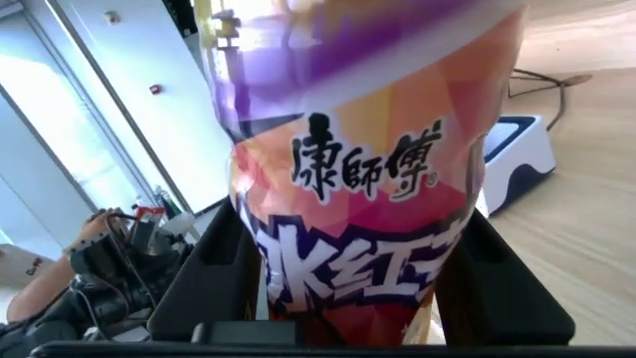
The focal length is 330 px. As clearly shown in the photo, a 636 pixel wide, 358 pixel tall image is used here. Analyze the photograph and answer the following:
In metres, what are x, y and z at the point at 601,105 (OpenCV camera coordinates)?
(0.400, -0.104, 0.458)

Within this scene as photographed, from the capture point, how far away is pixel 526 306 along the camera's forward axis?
0.069 m

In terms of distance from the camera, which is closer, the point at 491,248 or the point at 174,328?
the point at 174,328

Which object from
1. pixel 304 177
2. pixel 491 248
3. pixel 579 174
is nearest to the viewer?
pixel 304 177

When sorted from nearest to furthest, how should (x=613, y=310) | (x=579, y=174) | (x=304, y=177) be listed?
(x=304, y=177), (x=613, y=310), (x=579, y=174)

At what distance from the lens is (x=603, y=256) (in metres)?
0.256

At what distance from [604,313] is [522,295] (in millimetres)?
221

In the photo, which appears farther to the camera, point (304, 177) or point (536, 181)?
point (536, 181)

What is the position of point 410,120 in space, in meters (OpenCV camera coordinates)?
(0.016, -0.010, 0.057)

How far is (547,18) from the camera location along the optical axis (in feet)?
1.940

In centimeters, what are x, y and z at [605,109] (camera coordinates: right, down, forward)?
(39.5, -9.6, 44.6)

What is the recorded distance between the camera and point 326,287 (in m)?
0.075

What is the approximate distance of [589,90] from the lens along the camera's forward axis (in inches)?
20.26

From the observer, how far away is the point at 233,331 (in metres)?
0.062

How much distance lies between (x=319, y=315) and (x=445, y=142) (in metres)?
0.050

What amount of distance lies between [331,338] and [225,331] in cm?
3.2

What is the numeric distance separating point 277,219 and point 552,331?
2.33 inches

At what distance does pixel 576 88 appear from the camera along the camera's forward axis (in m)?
0.538

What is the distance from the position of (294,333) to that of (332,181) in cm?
2.9

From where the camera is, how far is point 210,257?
0.085 m

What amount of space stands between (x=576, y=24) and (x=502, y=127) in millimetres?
355

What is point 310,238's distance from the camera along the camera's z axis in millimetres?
69

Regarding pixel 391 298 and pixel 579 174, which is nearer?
pixel 391 298
